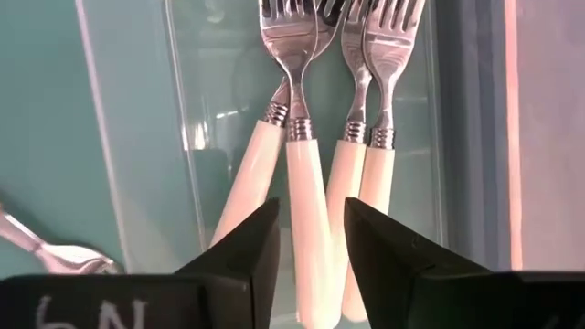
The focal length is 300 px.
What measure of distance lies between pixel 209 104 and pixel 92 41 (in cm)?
5.8

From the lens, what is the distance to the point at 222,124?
14.0cm

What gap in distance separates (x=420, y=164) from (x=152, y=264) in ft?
0.466

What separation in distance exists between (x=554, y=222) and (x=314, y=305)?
13.9 centimetres

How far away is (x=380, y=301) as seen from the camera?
7.9 centimetres

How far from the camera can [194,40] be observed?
0.443 ft

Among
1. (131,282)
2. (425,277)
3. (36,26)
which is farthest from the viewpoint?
(36,26)

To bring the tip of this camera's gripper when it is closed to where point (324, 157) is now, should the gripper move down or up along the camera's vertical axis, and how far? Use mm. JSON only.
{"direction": "up", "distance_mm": 21}

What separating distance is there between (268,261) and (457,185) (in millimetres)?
112

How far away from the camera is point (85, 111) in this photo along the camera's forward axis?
0.135 meters

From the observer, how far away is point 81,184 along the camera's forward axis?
139mm

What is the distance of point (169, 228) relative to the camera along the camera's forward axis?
145 millimetres

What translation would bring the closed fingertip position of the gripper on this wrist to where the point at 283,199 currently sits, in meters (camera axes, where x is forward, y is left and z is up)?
(0.033, 0.014, 0.001)

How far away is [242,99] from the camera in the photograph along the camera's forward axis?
13.9cm

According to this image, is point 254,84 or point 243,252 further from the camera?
point 254,84

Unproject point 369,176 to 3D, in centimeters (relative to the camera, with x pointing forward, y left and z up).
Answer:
(13.8, -3.6, -0.6)

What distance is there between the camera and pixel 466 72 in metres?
0.137

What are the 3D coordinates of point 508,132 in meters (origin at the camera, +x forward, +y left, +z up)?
(0.150, -0.110, 0.015)

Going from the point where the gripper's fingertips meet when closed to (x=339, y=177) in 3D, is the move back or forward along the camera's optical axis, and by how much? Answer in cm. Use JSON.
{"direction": "forward", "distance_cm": 2.6}

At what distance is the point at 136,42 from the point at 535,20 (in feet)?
0.635

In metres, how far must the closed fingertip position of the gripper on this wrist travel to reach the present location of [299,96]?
0.052

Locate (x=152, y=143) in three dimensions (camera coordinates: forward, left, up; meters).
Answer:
(0.139, 0.065, 0.009)

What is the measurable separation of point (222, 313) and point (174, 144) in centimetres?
11.5

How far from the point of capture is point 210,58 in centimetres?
13.6

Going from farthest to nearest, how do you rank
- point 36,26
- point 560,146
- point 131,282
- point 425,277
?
point 560,146, point 36,26, point 425,277, point 131,282

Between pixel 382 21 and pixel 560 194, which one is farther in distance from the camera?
pixel 560 194
